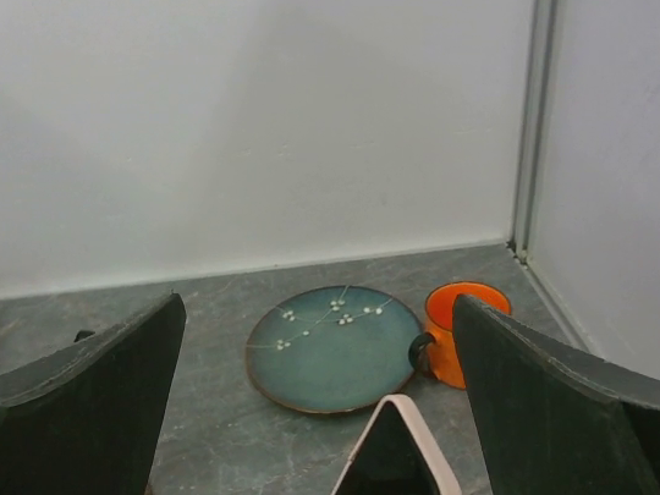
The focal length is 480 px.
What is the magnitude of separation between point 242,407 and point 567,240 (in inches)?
18.27

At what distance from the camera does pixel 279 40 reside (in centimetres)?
62.1

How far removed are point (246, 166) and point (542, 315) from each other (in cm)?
45.4

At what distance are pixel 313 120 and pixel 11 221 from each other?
1.645 ft

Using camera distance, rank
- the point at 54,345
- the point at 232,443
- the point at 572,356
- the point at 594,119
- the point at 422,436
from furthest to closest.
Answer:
the point at 54,345
the point at 594,119
the point at 232,443
the point at 422,436
the point at 572,356

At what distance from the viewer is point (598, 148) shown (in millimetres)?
542

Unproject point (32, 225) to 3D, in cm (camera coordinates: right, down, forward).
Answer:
(-47.1, -3.5, 74.2)

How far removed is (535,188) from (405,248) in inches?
8.59

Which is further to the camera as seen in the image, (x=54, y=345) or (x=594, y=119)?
(x=54, y=345)

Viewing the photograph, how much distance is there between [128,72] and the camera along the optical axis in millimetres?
633

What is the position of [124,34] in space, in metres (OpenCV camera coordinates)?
(-0.268, -0.277, 0.609)

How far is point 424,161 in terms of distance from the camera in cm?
71.6

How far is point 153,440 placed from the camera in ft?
0.408

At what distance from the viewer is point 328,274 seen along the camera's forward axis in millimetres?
730

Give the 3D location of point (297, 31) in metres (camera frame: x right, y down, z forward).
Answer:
(-0.042, -0.282, 0.616)

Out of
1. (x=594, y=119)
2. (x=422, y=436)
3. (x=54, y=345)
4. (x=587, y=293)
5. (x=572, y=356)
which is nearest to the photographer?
(x=572, y=356)

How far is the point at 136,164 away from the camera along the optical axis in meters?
0.699

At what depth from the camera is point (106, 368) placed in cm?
9.8

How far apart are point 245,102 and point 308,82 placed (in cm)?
9.2

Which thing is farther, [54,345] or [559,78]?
[54,345]

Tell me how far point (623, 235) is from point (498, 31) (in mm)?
311

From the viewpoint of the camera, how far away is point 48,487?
77 mm

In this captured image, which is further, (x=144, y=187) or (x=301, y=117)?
(x=144, y=187)
